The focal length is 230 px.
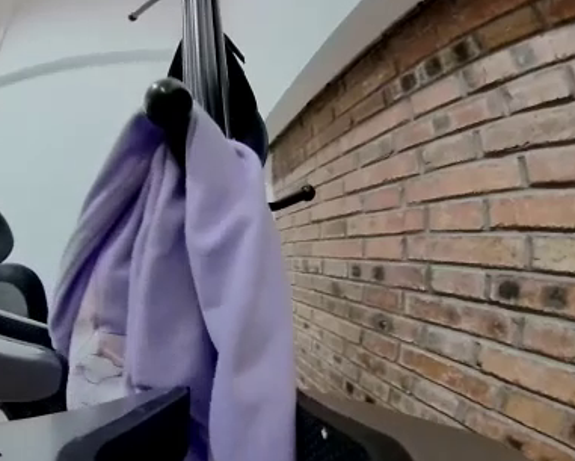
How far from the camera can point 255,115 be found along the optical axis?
0.912 ft

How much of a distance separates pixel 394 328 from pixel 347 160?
0.44 m

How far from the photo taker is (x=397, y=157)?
507mm

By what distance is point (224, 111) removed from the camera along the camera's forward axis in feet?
0.73

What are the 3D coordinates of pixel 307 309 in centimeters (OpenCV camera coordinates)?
(8.1, 28.7, 82.5)

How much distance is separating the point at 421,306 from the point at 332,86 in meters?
0.63

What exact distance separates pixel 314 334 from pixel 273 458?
77.8 centimetres

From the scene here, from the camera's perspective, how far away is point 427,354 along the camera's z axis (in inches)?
16.14

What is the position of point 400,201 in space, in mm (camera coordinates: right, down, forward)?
(246, -67, 504)

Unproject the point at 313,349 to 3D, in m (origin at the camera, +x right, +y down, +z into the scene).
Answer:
(0.110, 0.429, 0.775)

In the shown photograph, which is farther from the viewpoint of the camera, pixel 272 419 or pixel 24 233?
pixel 24 233

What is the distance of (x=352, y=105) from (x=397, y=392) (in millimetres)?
725

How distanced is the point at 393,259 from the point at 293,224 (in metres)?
0.46

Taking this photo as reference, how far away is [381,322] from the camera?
1.747 feet

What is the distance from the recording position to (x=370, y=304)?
0.57m

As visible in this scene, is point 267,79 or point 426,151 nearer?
point 426,151

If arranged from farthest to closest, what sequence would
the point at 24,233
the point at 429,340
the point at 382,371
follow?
the point at 24,233
the point at 382,371
the point at 429,340

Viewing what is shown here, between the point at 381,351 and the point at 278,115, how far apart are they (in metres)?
0.76

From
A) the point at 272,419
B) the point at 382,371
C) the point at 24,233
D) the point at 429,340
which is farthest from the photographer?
the point at 24,233

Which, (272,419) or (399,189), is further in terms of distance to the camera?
(399,189)

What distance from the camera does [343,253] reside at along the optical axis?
667 mm

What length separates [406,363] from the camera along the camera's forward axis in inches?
17.73

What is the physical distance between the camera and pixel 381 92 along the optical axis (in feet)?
1.72
